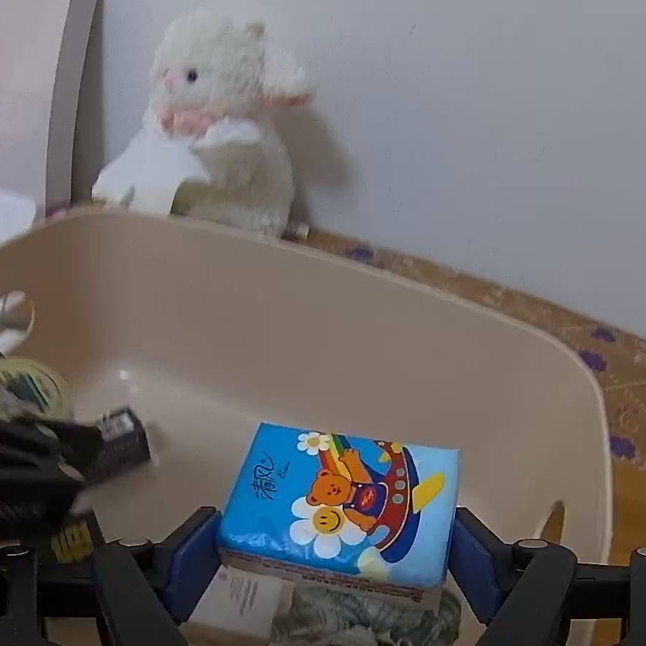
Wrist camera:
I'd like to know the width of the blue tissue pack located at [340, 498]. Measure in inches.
2.2 inches.
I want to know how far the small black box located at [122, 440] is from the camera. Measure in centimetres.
28.2 centimetres.
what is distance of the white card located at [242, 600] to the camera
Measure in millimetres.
229 millimetres.
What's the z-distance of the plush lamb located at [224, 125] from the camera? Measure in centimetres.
40.5 centimetres.
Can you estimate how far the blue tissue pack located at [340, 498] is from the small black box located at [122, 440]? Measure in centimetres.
18.8 centimetres.
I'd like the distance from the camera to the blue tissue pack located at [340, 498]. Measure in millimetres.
135 millimetres.
